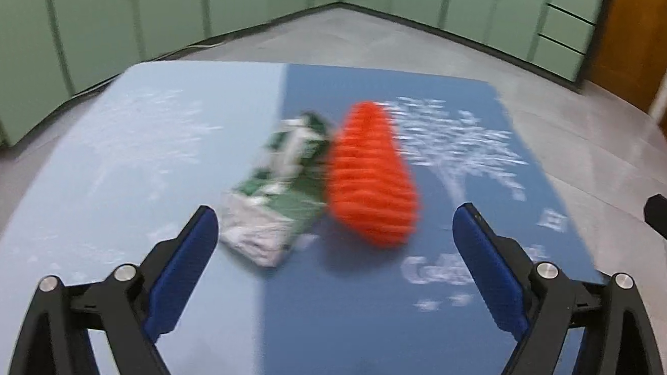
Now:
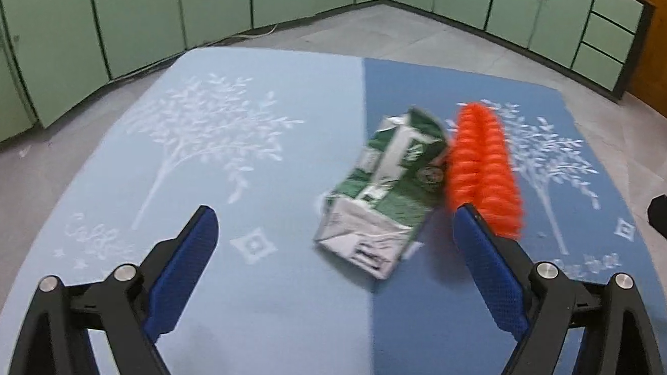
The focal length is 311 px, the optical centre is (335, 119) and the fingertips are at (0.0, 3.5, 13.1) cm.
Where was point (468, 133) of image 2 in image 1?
[354, 130]
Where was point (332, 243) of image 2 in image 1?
[225, 234]
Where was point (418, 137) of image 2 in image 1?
[312, 137]
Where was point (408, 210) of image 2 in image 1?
[302, 205]
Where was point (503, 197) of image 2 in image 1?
[379, 190]
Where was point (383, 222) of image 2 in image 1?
[265, 215]
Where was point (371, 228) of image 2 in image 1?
[255, 221]
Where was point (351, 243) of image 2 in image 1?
[237, 233]
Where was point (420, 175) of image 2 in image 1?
[312, 172]
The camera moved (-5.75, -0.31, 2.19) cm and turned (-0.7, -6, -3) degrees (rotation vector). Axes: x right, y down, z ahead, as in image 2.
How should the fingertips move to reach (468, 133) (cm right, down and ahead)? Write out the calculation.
In image 1: (354, 130)
Lens distortion: too large to triangulate
Depth ~ 20.4 cm
Right of the camera ~ 9.4 cm
Down from the camera ~ 1.0 cm
Offset = (right, down, depth) - fingertips = (9.4, 1.0, 20.4) - (0.0, 3.5, 13.1) = (9.4, -2.5, 7.3) cm
Is that point where the fingertips would close? no
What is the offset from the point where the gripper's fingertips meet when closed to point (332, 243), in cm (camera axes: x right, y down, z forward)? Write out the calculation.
In image 1: (225, 234)
Lens distortion: too large to triangulate
Depth ~ 18.5 cm
Right of the camera ~ -0.2 cm
Down from the camera ~ 7.8 cm
Offset = (right, down, depth) - fingertips = (-0.2, 7.8, 18.5) - (0.0, 3.5, 13.1) = (-0.2, 4.3, 5.4) cm
Is that point where the fingertips would close? no
